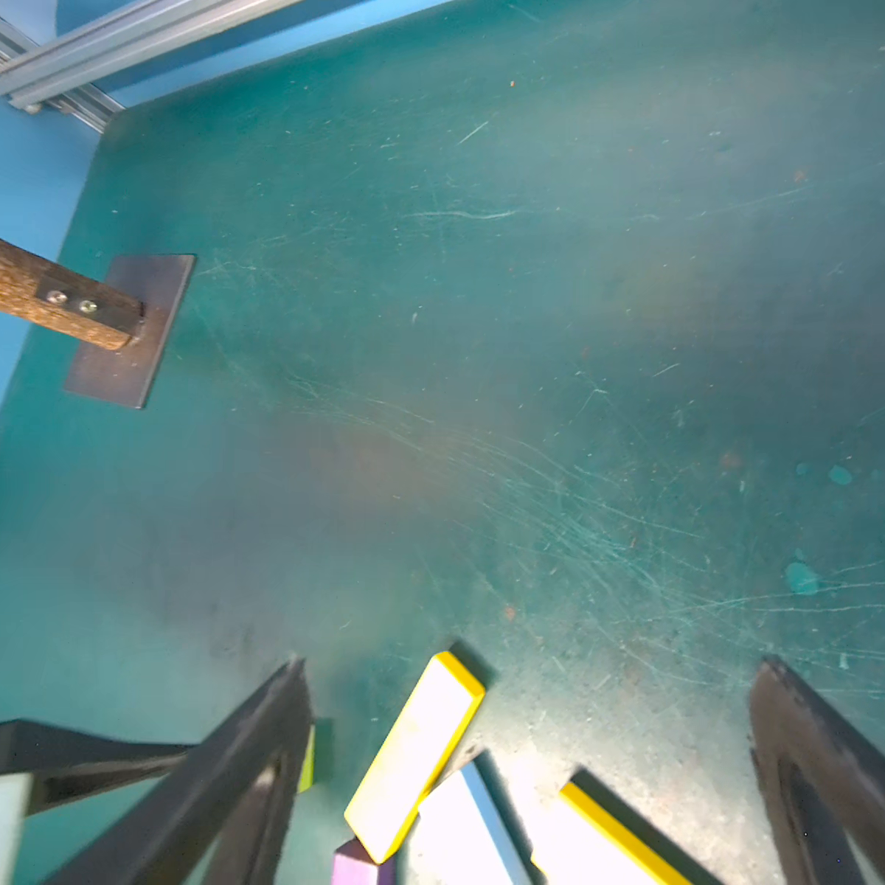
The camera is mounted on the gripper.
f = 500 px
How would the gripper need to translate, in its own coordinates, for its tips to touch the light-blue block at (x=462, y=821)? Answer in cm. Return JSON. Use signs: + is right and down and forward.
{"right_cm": -2.8, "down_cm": 18.6, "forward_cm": 7.5}

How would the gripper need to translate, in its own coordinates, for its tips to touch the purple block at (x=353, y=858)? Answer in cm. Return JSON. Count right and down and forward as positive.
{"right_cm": -8.6, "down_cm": 21.4, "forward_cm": 7.2}

